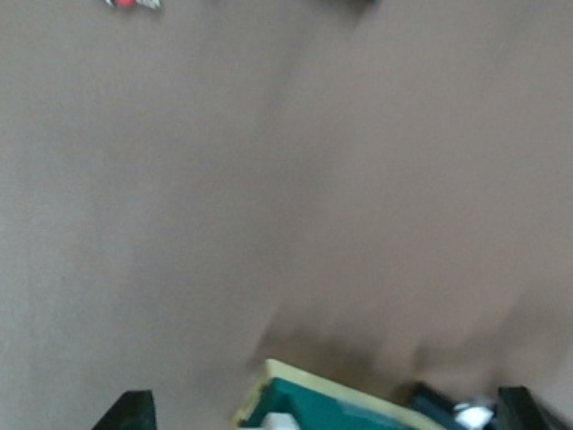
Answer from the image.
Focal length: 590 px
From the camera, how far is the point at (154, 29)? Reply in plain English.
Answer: The camera sees the point at (154, 29) at a depth of 24 cm.
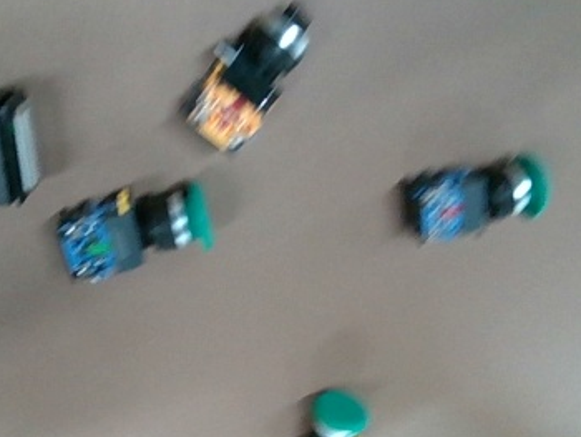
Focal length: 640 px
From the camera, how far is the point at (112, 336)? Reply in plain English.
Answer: The camera sees the point at (112, 336) at a depth of 38 cm.
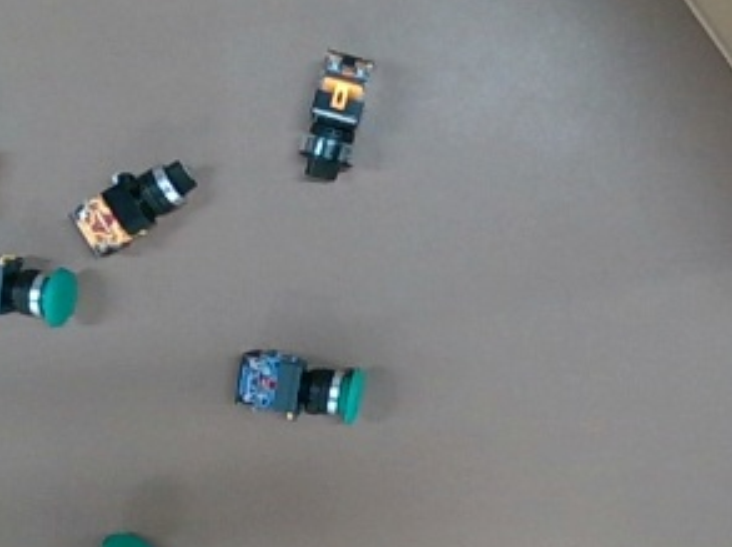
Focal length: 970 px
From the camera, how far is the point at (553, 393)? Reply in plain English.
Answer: The camera sees the point at (553, 393) at a depth of 64 cm.
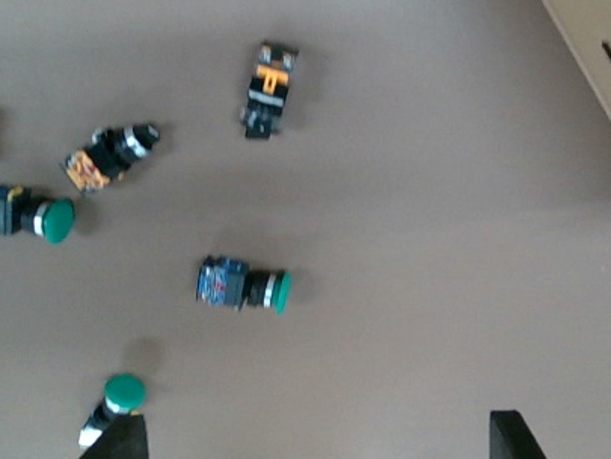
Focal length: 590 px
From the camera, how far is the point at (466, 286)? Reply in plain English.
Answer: The camera sees the point at (466, 286) at a depth of 54 cm.
